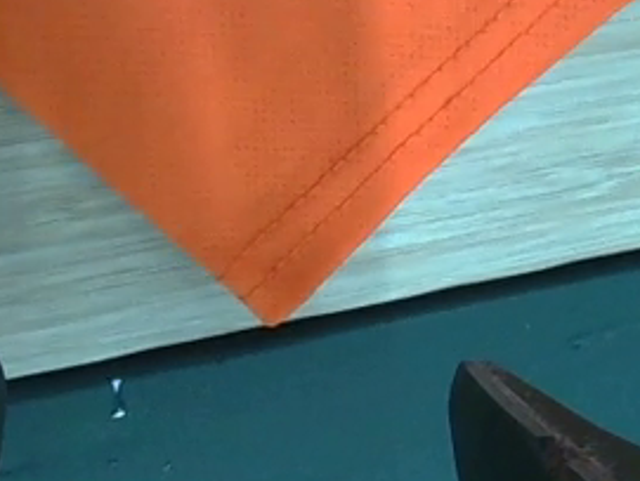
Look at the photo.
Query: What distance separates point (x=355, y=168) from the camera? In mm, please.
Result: ~167 millimetres
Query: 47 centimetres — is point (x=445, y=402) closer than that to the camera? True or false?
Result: true
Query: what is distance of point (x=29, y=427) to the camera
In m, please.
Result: ~0.168 metres
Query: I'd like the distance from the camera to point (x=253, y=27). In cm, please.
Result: ~15.2 centimetres
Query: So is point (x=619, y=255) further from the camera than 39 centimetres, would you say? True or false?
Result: false
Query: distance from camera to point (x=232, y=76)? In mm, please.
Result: ~154 millimetres
